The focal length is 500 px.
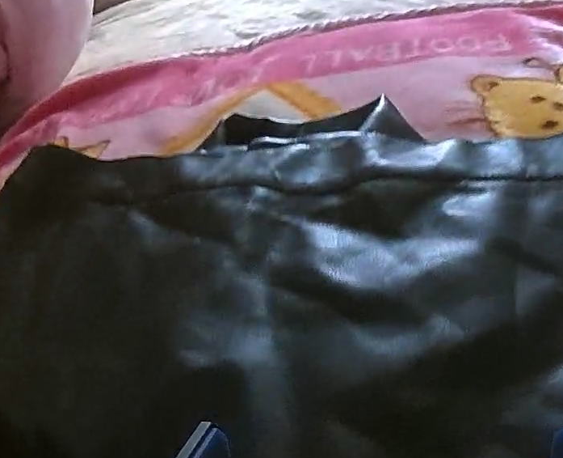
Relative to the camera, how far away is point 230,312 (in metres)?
0.213

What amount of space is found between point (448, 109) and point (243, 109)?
0.206m

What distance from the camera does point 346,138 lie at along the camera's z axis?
28.5cm

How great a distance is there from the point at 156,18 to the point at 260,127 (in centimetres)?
104.2

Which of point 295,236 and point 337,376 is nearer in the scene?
point 337,376

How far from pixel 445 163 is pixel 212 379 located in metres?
0.151

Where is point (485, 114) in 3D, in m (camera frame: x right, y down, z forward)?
(0.157, -0.095, 0.365)

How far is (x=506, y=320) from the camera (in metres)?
0.160

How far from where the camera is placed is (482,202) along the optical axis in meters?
0.210

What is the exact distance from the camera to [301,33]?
65.0 centimetres

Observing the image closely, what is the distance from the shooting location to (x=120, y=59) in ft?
3.127

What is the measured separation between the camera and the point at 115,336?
22.6cm

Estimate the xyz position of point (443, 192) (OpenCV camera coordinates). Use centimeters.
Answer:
(7.5, -1.8, 22.4)

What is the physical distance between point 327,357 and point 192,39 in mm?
828

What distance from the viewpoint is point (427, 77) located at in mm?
445

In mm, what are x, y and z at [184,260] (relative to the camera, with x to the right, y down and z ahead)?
(-50, 15, 252)

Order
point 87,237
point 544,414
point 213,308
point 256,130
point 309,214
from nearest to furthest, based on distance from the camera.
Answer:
point 544,414, point 213,308, point 309,214, point 87,237, point 256,130

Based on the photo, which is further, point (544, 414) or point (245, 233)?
point (245, 233)

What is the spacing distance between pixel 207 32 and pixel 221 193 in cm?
70.1

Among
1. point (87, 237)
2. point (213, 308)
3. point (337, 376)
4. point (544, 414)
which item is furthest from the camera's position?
point (87, 237)

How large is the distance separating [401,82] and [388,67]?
4.7 cm

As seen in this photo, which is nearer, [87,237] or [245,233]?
[245,233]

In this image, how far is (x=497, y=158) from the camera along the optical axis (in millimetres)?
231
